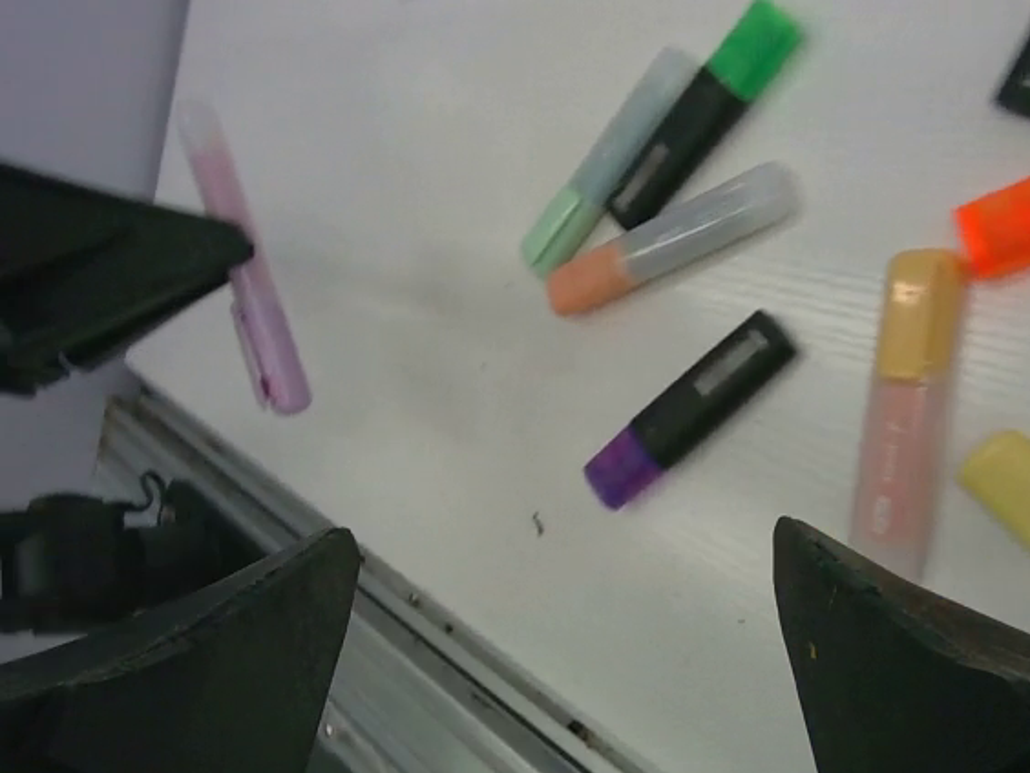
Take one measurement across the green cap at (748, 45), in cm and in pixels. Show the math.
Real size: about 2.4 cm
Endpoints: (731, 32), (779, 68)
Apparent size = sqrt((779 - 731)^2 + (68 - 32)^2) = 60 px
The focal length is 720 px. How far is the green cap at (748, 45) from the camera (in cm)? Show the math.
Distance = focal length * real size / apparent size = 720 * 2.4 / 60 = 28.8 cm
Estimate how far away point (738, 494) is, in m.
0.293
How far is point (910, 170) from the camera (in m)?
0.255
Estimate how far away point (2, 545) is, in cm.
43.5
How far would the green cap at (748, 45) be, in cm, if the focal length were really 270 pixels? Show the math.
Distance = focal length * real size / apparent size = 270 * 2.4 / 60 = 10.8 cm
